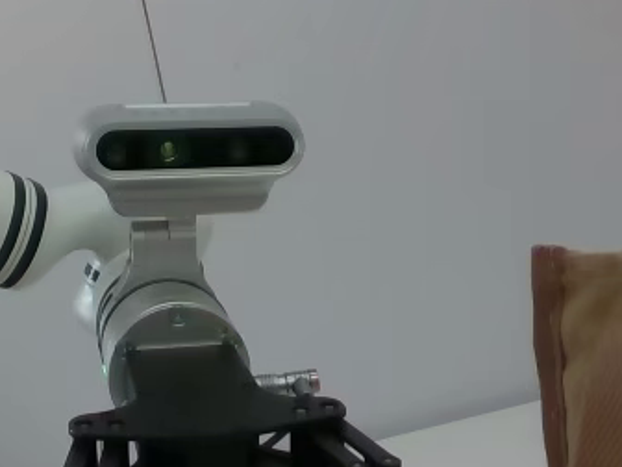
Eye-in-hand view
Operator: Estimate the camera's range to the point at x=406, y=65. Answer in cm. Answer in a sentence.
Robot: From the lens, the point at x=406, y=65 is about 93.9 centimetres away.
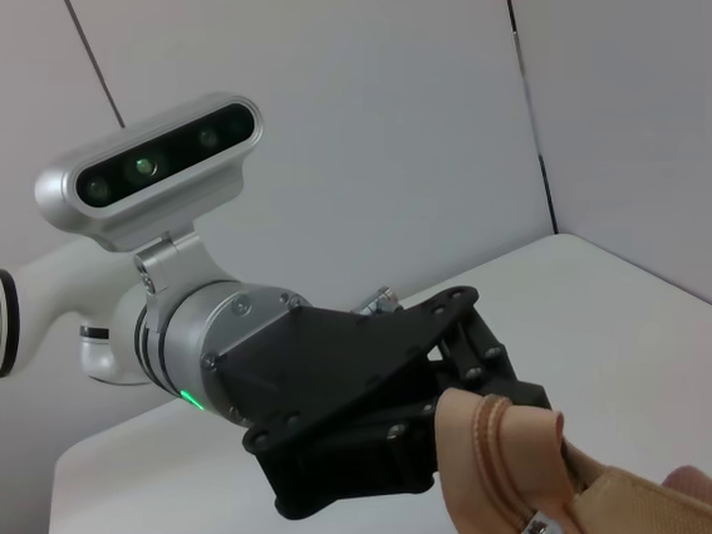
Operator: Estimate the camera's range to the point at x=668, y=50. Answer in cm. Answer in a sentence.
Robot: From the lens, the point at x=668, y=50 is about 61.2 centimetres away.
